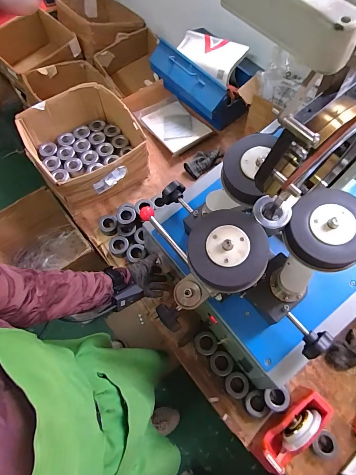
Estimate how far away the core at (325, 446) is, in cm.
68.0
